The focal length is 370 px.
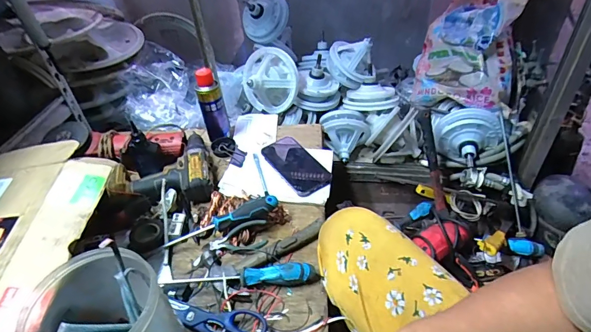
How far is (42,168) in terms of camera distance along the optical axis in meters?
0.55

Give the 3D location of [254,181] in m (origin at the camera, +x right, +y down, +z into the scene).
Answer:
(-0.081, 0.031, 0.734)

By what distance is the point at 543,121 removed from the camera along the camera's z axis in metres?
0.80

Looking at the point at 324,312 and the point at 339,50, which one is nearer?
the point at 324,312

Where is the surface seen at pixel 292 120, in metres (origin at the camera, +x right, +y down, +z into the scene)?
(-0.009, -0.116, 0.964)

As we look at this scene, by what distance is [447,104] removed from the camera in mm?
923

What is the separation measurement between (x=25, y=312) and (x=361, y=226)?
16.34 inches

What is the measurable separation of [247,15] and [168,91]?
1.016 feet

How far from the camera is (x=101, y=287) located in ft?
1.50

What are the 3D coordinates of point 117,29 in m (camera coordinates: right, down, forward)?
(-0.536, -0.411, 1.127)

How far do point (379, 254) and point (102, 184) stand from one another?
0.40m

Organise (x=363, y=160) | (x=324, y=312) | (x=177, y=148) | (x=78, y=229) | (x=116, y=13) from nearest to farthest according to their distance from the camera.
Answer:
1. (x=78, y=229)
2. (x=324, y=312)
3. (x=177, y=148)
4. (x=363, y=160)
5. (x=116, y=13)

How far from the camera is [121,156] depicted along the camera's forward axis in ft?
2.55

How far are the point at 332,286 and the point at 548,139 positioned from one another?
0.61 metres

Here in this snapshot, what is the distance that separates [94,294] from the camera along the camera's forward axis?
455 mm

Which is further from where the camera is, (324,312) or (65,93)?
(65,93)

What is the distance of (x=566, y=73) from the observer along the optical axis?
71.9 cm

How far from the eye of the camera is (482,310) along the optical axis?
35.4cm

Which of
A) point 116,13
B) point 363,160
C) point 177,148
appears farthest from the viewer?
point 116,13

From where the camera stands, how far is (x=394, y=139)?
2.990 ft

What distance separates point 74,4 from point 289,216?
86.9cm

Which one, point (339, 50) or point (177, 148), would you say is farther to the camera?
point (339, 50)

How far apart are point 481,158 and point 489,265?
24.3 cm
